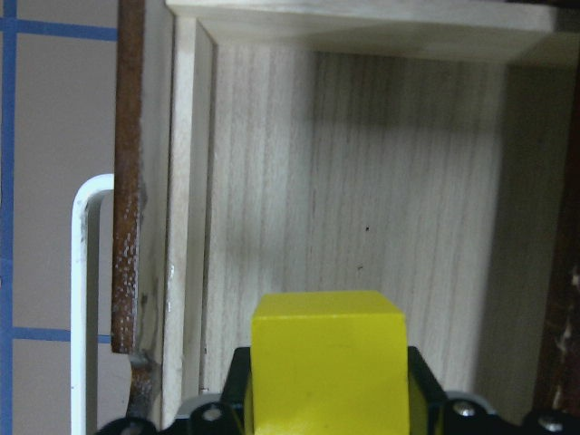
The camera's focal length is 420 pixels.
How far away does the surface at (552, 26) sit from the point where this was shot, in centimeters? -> 16.1 centimetres.
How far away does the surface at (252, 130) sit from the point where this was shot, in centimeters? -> 21.4 centimetres.
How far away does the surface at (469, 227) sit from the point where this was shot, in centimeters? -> 22.3 centimetres.
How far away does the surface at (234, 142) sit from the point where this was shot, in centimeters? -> 21.4 centimetres.
